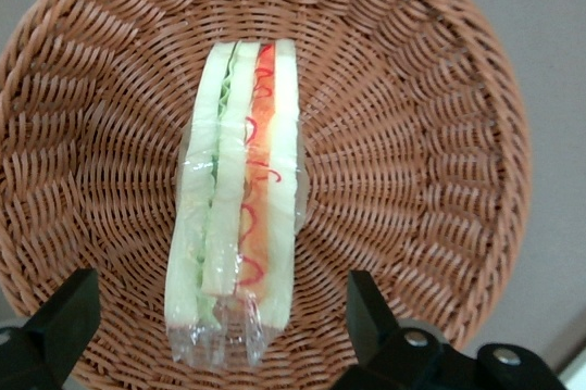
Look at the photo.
Query: fingertips to the sandwich under 1 cm?
1. Yes
2. No
Result: 2.
Query: In the gripper's own frame, what is the left/right and up/down move toward the basket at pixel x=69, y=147?
1. left 10.3 cm, then up 3.3 cm
2. left 10.3 cm, then down 3.3 cm
3. right 10.3 cm, then down 3.3 cm
4. right 10.3 cm, then up 3.3 cm
Result: 1.
Query: Along the direction of approach, how far does the basket lie ahead of the tips?
1. 10.3 cm
2. 25.6 cm
3. 16.2 cm
4. 6.5 cm
Result: 1.
